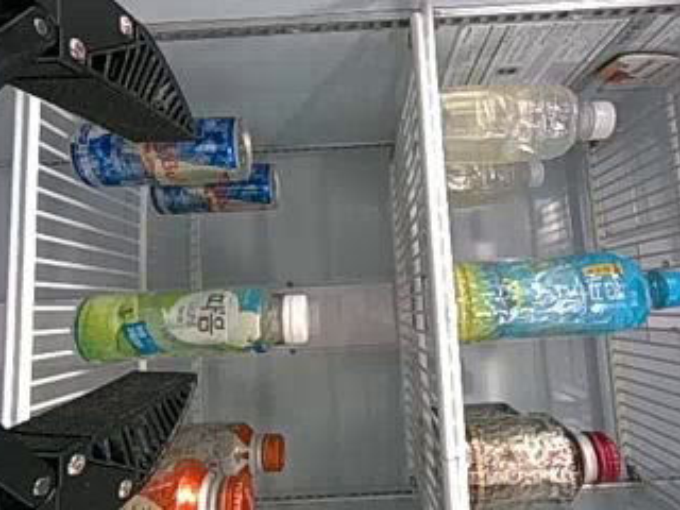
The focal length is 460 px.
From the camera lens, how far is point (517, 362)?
637mm

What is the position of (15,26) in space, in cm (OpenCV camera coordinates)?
(-7.4, -5.2, 10.7)

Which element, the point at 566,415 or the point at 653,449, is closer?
the point at 653,449

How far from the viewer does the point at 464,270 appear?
358 millimetres

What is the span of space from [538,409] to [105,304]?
1.829 feet

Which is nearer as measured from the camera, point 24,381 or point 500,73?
point 24,381

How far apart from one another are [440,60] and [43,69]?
37.3cm

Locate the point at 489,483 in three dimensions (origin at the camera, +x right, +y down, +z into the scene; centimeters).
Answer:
(11.1, 16.9, 33.5)

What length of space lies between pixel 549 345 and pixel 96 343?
557mm

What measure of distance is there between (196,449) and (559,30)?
0.515m

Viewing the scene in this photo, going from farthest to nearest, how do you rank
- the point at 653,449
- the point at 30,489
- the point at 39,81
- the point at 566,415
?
the point at 566,415, the point at 653,449, the point at 39,81, the point at 30,489

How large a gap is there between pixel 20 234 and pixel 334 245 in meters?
0.404

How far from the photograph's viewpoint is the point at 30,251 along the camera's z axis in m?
0.318

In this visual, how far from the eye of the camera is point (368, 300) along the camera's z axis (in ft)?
2.089

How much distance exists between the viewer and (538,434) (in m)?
0.349

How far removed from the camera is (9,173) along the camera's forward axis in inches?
27.40

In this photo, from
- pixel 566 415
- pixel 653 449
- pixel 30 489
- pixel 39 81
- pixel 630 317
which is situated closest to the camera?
pixel 30 489

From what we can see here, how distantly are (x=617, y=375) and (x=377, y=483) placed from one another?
13.94 inches

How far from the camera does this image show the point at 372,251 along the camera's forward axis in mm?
660

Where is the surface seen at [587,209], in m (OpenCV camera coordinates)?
(0.351, -0.065, 0.637)

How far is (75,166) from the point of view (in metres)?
0.376

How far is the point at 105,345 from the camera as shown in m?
0.363

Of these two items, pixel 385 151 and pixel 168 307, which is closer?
pixel 168 307
